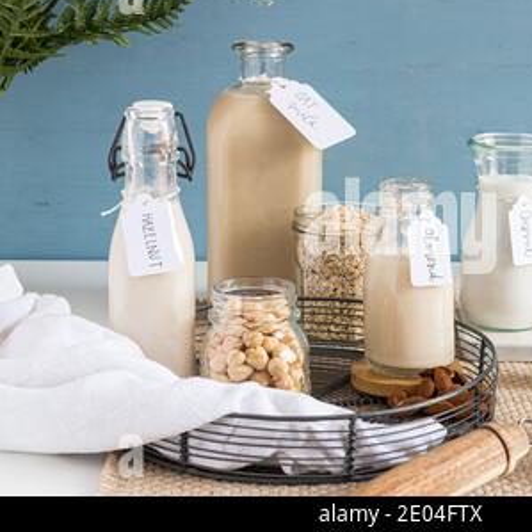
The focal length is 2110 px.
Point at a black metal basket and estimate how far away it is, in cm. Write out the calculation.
Position in the image: (347, 431)
Endpoints: (148, 459), (497, 370)
Size in pixels = √((497 − 148)² + (459 − 370)²) = 360 px
Real size ≈ 22.7 cm
Depth = focal length × real size / size in pixels = 2110 × 22.7 / 360 = 133.0 cm
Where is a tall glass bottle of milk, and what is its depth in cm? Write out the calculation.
Position in the image: (152, 244)
Endpoints: (145, 102), (159, 362)
Size in pixels = √((159 − 145)² + (362 − 102)²) = 260 px
Real size ≈ 17.8 cm
Depth = focal length × real size / size in pixels = 2110 × 17.8 / 260 = 144.5 cm
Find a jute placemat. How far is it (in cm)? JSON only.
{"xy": [522, 481], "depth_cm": 132.0}
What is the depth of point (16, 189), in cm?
180.6
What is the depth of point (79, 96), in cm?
178.2
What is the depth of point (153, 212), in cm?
143.8
